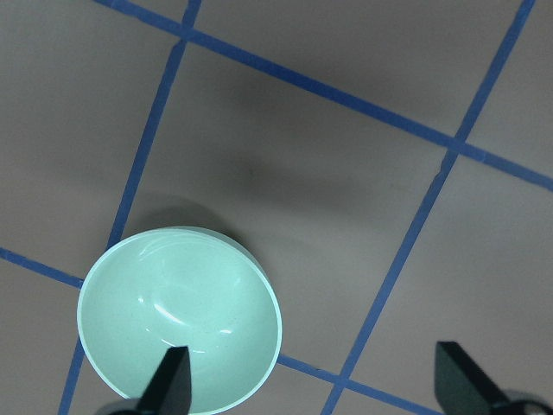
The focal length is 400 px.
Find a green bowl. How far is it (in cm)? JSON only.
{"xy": [180, 319], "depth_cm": 35.4}
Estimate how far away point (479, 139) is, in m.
0.32
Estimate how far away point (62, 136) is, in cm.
32.9
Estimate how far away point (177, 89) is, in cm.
31.8
